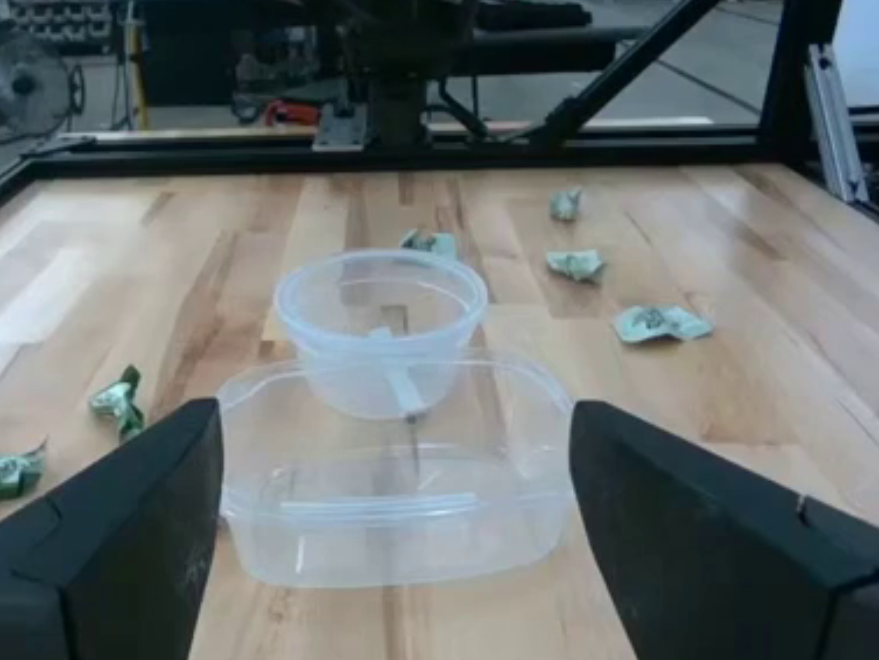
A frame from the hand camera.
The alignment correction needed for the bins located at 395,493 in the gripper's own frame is 16mm to the right and 128mm down.
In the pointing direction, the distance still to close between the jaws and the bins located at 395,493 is 174mm.
